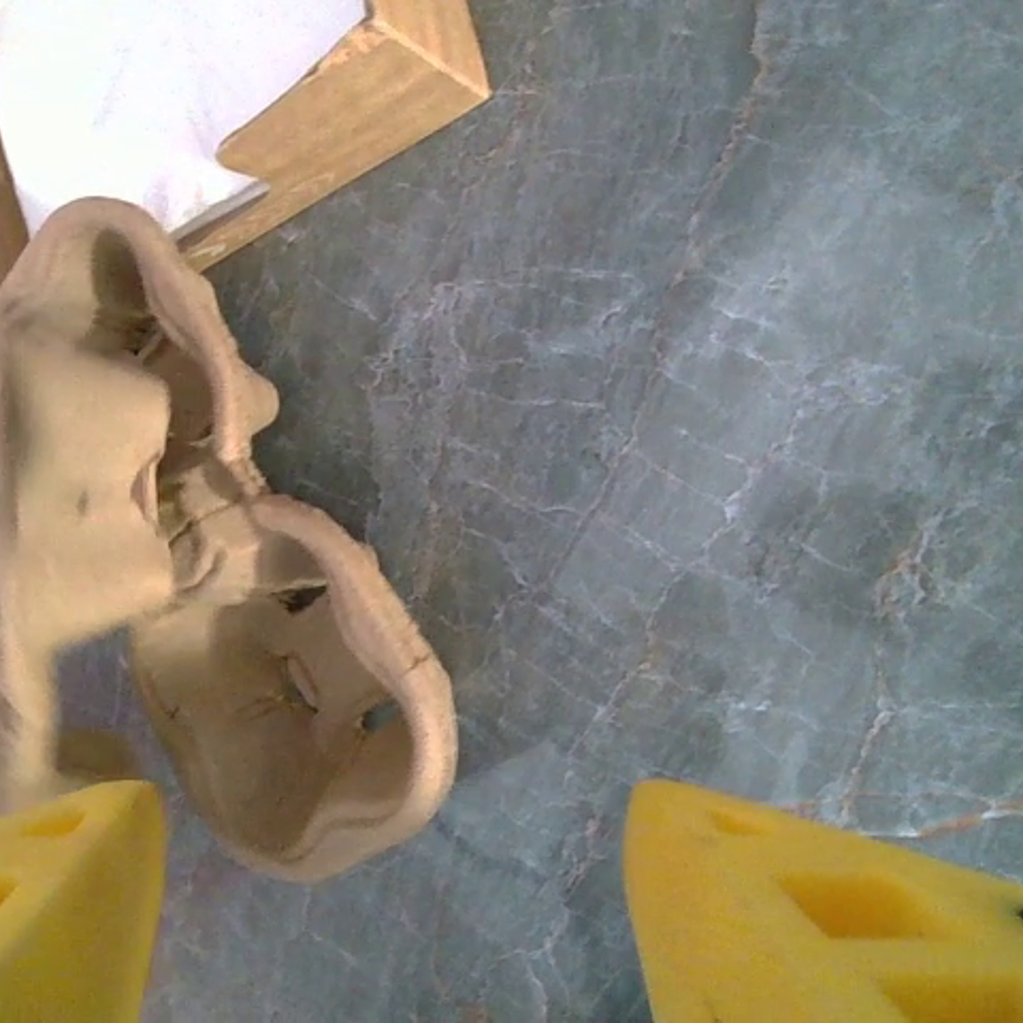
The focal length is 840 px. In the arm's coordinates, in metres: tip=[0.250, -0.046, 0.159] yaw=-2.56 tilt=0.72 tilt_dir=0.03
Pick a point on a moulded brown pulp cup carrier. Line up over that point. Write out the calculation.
Moulded brown pulp cup carrier: pixel (118, 501)
Where the gripper would land: (741, 598)
Error right in the picture ≈ -0.123 m
Error up in the picture ≈ 0.026 m
Picture right, in the arm's axes = (cos(yaw), sin(yaw)) = (cos(-2.56), sin(-2.56)) = (-0.836, -0.549)
Picture up, in the arm's axes = (-sin(yaw), cos(yaw)) = (0.549, -0.836)
Move = error right * picture right + error up * picture up = -0.123 * (-0.836, -0.549) + 0.026 * (0.549, -0.836) = (0.117, 0.046) m
Goal = tip + move = (0.250, -0.046) + (0.117, 0.046) = (0.367, 0.000) m
Distance to move = sqrt(0.117^2 + 0.046^2) = 0.126 m
Lined up before the move (within 0.02 m)? 0.126 >= 0.02, so no
